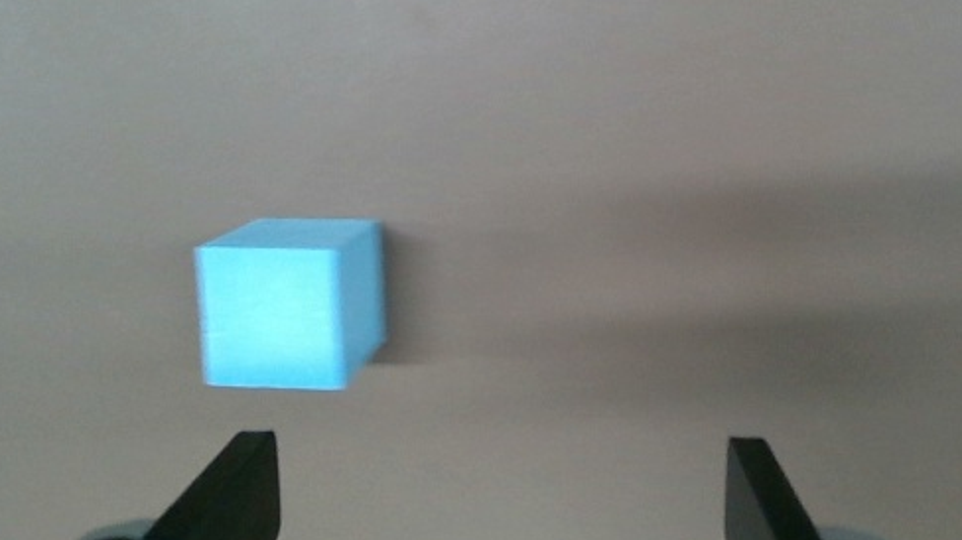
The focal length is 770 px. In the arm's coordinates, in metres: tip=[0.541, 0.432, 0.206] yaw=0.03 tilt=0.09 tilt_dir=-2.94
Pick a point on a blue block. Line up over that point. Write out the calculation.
Blue block: pixel (292, 304)
Spot straight below the gripper: (568, 243)
Gap right in the image ~ -0.108 m
Gap up in the image ~ -0.013 m
Image right, in the arm's axes = (cos(yaw), sin(yaw)) = (cos(0.03), sin(0.03)) = (1.000, 0.030)
Image up, in the arm's axes = (-sin(yaw), cos(yaw)) = (-0.030, 1.000)
Move = gap right * image right + gap up * image up = -0.108 * (1.000, 0.030) + (-0.013) * (-0.030, 1.000) = (-0.108, -0.016) m
Target = tip + move = (0.541, 0.432) + (-0.108, -0.016) = (0.433, 0.416) m
Distance to move = sqrt((-0.108)**2 + (-0.016)**2) = 0.109 m
Lined up before moving (within 0.02 m)? 0.109 >= 0.02, so no
